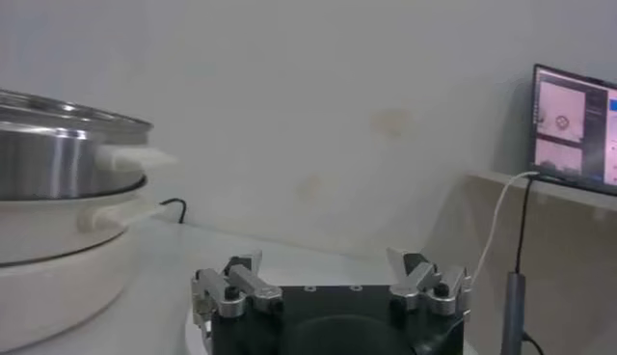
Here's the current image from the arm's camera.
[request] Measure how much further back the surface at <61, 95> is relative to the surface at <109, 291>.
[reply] 26.9 centimeters.
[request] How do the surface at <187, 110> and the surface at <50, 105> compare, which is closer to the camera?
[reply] The surface at <50, 105>.
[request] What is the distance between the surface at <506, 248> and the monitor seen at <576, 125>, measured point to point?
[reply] 29.6 centimeters.
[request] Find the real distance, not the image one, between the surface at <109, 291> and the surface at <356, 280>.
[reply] 40.4 centimeters.
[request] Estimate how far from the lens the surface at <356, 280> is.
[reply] 60.7 centimeters.
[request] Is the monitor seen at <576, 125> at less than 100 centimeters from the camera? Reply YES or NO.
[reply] YES.
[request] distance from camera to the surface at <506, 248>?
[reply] 65.6 centimeters.
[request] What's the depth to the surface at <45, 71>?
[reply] 62.6 centimeters.
